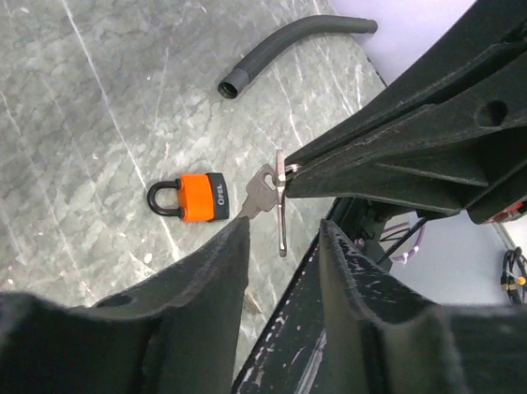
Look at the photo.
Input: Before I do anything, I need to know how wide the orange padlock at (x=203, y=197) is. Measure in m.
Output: 0.042 meters
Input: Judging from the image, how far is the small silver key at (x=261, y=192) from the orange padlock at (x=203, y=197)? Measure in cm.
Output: 22.3 centimeters
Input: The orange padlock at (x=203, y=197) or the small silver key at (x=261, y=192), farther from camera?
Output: the orange padlock
